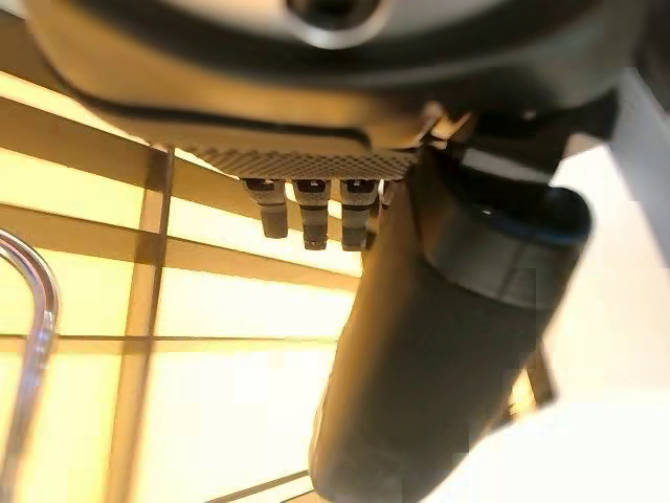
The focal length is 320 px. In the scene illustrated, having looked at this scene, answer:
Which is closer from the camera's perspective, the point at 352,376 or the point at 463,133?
the point at 463,133

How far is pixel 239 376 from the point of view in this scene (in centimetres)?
54.1

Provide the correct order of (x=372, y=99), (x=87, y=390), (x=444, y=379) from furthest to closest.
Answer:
1. (x=87, y=390)
2. (x=444, y=379)
3. (x=372, y=99)

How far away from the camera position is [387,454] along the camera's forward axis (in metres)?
0.09

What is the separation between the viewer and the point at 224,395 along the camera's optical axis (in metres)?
0.52

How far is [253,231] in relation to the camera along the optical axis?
63.8cm

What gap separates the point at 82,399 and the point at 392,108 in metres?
0.52

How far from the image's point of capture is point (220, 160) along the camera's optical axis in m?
0.08

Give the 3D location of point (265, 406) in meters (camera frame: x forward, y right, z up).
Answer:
(0.561, -0.148, -0.246)

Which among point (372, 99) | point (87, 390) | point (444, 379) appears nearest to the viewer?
point (372, 99)

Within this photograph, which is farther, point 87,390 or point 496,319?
point 87,390

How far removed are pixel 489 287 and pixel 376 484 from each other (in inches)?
2.77

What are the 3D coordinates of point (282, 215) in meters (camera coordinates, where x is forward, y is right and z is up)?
(0.152, -0.032, 0.024)

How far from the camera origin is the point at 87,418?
1.298 ft

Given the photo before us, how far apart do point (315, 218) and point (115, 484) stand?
0.47m

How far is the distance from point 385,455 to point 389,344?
38mm

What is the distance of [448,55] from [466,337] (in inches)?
1.97

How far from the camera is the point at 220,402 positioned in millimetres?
508

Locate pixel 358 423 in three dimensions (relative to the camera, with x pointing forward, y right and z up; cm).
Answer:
(8.6, 0.2, -4.2)

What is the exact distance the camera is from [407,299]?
66 millimetres

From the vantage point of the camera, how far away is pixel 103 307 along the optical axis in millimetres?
432

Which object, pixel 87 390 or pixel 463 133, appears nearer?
pixel 463 133

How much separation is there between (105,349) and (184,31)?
19.84 inches
